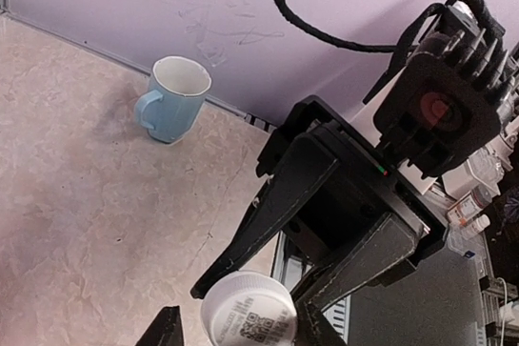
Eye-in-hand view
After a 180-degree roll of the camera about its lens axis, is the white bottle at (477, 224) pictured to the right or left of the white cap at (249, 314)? left
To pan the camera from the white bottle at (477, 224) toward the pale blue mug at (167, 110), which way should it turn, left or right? left
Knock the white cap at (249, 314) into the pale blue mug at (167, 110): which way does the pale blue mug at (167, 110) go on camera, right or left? left
